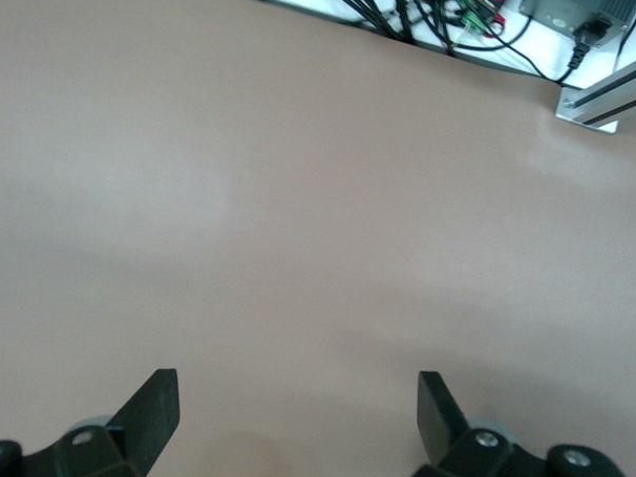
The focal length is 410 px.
The spot at pixel x=490, y=164 — depth? Use a full sentence. Answer: The camera sees the spot at pixel x=490, y=164 at a depth of 20.1 inches.
distance from the spot at pixel x=214, y=130 to the spot at pixel x=490, y=164? Use a full sentence. Answer: A straight line from the spot at pixel x=214, y=130 to the spot at pixel x=490, y=164 would be 13.7 inches long.
I'd like the distance from the camera to the spot at pixel x=77, y=321. Use a full sentence. Answer: Seen from the camera, the spot at pixel x=77, y=321 lies at a depth of 19.8 inches.
What is the distance between the camera and the spot at pixel x=225, y=308? Use a full sentence. Answer: Looking through the camera, the spot at pixel x=225, y=308 is about 19.9 inches away.
Give me the depth of the spot at pixel x=138, y=91. Use a full sentence. Answer: The depth of the spot at pixel x=138, y=91 is 20.0 inches.
What's the z-distance of the spot at pixel x=148, y=55 from the camera? Use a full sentence. Answer: Measured from the camera, the spot at pixel x=148, y=55 is 20.0 inches away.
How long would a straight line from the spot at pixel x=77, y=321 to the spot at pixel x=225, y=308 be? Reply in plain English. Answer: Straight-line distance, the spot at pixel x=77, y=321 to the spot at pixel x=225, y=308: 7.2 inches.
